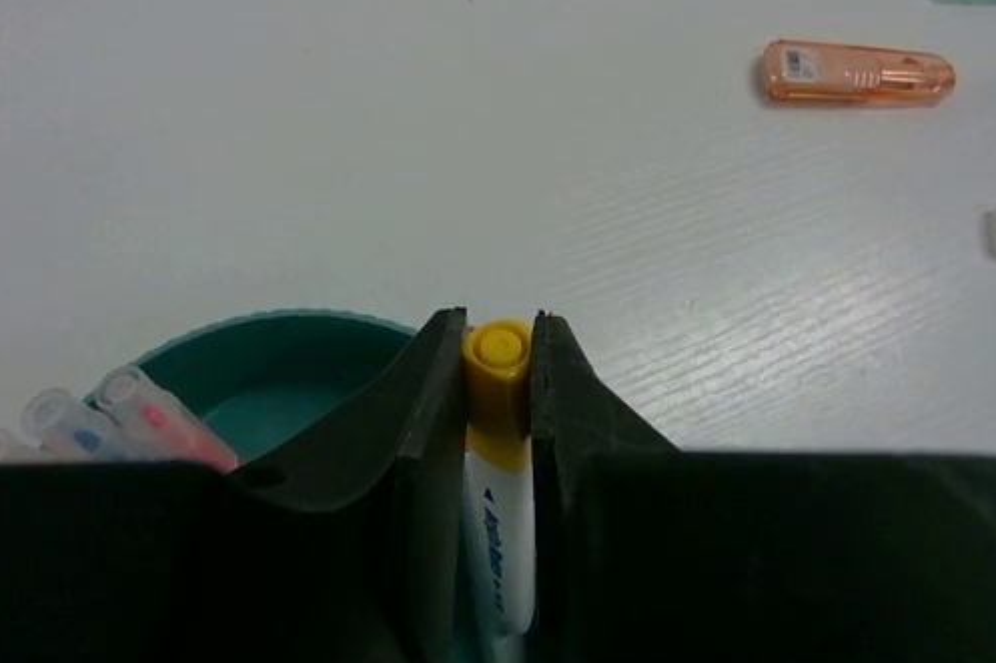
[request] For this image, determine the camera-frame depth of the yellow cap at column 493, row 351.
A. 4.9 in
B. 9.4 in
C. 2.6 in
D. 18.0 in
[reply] A
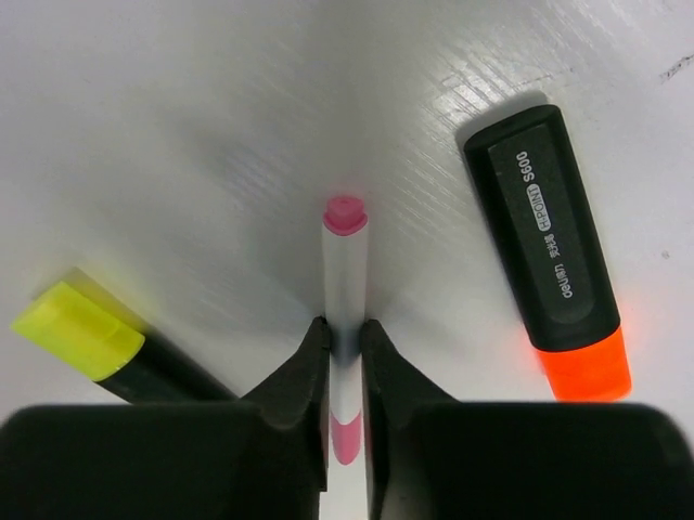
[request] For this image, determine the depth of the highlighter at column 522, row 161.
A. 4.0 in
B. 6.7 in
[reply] A
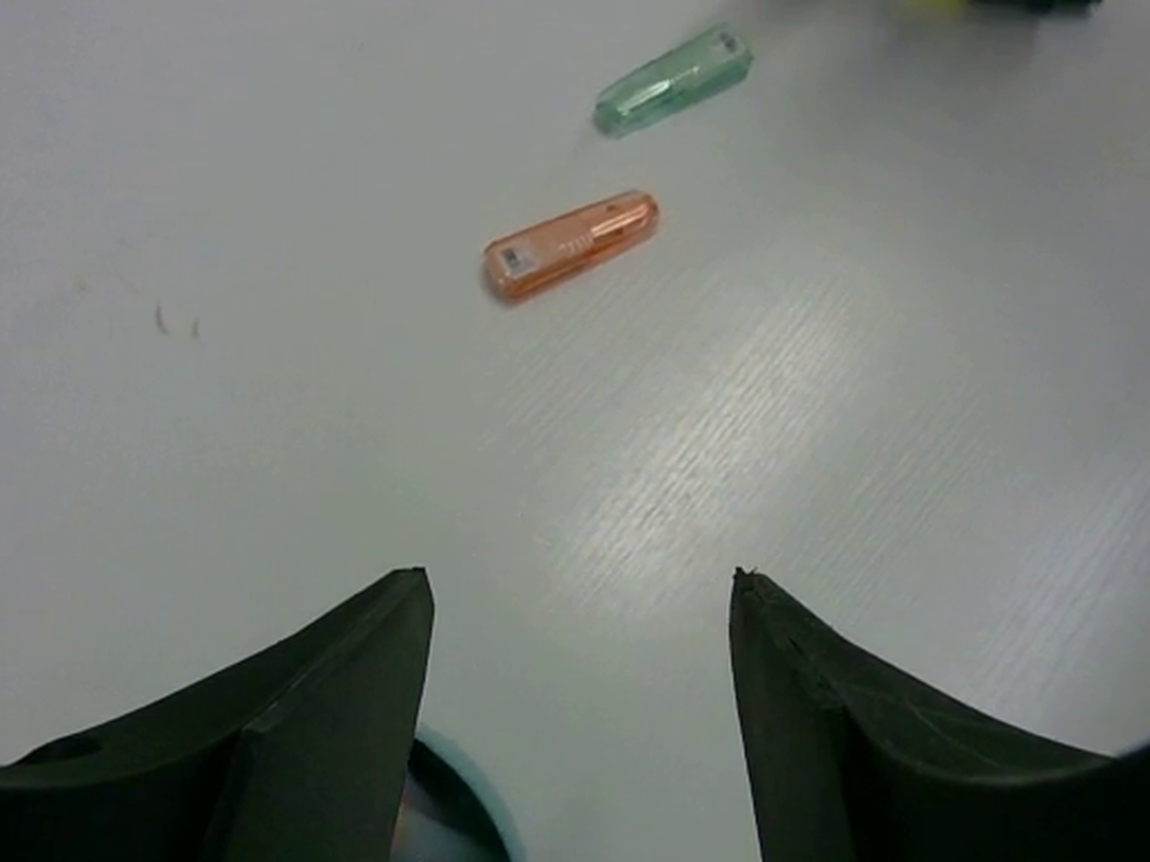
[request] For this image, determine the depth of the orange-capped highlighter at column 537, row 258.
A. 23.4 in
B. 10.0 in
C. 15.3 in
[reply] C
